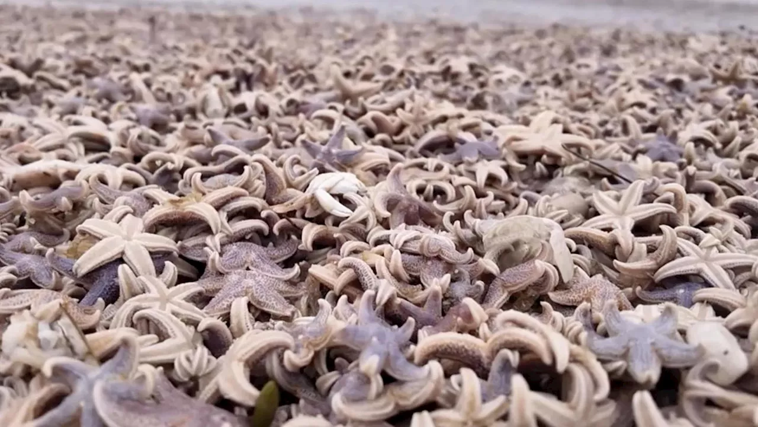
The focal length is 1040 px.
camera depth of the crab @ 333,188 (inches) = 47.9
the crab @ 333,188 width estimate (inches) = 2.7
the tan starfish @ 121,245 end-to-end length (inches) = 4.1
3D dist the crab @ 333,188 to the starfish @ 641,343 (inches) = 16.7
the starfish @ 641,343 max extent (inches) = 4.5
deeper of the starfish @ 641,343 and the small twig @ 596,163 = small twig
